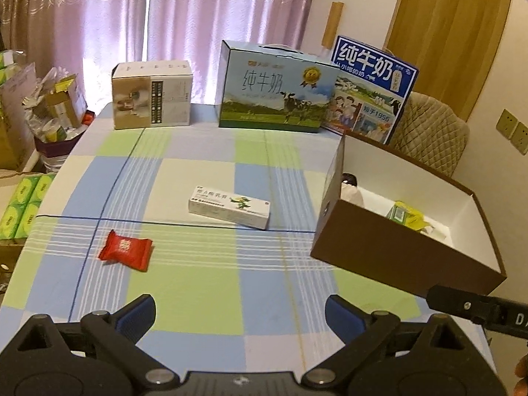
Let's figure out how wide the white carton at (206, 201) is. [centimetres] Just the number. 4.5
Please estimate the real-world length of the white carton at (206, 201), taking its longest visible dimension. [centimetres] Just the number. 12.5
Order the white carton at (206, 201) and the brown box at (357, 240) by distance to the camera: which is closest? brown box
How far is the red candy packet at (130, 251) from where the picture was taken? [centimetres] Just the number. 34.6
